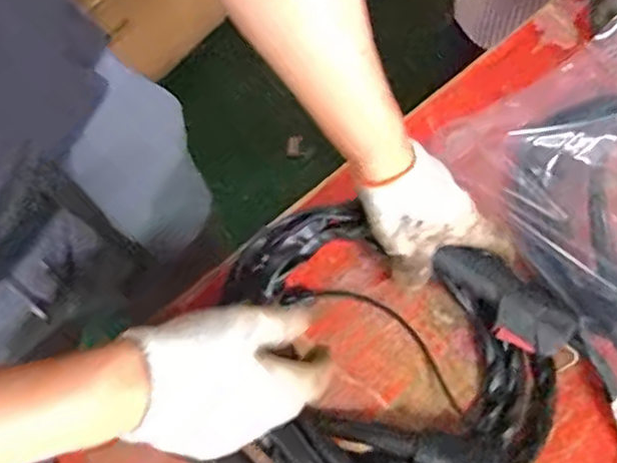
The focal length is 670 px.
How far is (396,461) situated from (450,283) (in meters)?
0.158

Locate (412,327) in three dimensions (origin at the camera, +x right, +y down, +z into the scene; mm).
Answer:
(95, 87, 608)

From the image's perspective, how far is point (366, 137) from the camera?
1.578 feet

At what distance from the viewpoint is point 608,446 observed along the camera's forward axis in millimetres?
563

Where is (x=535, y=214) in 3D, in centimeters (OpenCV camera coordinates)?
(20.2, -1.5, 58.1)

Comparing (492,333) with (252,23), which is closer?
(252,23)

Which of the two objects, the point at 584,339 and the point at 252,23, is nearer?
the point at 252,23

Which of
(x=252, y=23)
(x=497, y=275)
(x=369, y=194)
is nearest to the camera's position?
(x=252, y=23)

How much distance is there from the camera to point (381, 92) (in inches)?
18.48

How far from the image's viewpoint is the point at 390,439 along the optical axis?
0.559 m

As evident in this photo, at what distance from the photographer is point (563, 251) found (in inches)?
22.29

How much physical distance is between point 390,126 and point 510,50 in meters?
0.305

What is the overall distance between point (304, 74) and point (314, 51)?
0.021 m

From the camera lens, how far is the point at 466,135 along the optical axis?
651mm

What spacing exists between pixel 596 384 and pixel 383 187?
26.9 cm

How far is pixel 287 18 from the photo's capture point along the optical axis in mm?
426

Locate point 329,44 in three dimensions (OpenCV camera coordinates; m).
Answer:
(0.014, -0.124, 0.444)

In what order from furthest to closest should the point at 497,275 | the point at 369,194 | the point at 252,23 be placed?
the point at 497,275 > the point at 369,194 > the point at 252,23

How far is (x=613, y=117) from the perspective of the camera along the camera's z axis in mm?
621

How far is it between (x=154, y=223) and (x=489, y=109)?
33.8cm

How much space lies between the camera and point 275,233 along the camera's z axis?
1.955 feet

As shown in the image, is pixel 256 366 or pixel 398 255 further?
pixel 398 255

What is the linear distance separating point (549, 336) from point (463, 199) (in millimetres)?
140
